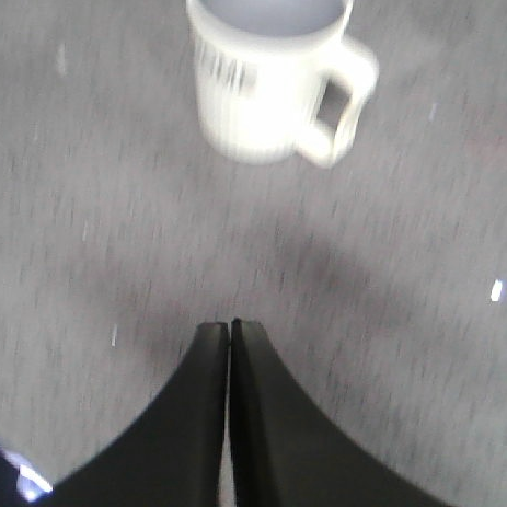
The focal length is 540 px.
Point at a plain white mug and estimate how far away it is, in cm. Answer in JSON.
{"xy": [290, 60], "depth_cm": 26.5}
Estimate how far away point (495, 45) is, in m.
0.397
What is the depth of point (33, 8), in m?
0.393
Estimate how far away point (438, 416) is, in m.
0.278
